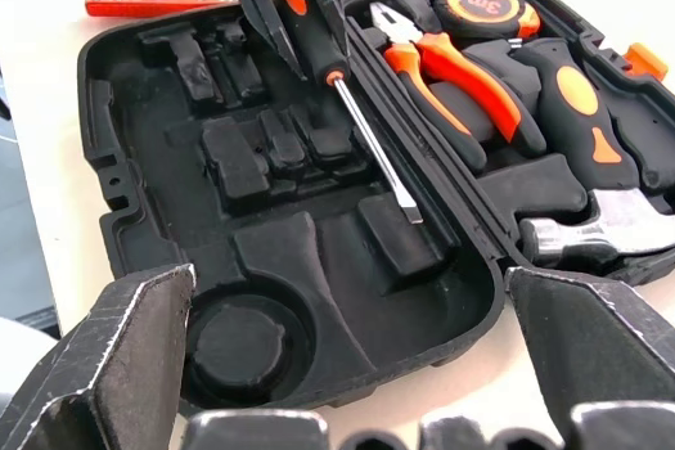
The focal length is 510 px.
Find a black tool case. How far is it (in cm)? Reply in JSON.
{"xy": [237, 171], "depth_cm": 23.5}
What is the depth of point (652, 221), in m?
0.225
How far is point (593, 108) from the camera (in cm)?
26.0
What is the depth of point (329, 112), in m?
0.265
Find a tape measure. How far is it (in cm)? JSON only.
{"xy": [476, 5], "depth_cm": 31.4}
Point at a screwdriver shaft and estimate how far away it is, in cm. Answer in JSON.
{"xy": [405, 201], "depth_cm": 23.2}
